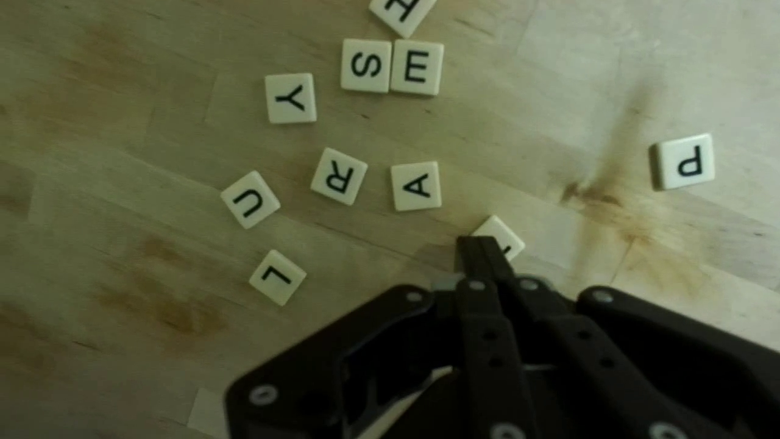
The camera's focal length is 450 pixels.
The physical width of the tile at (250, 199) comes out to 1.9 cm.
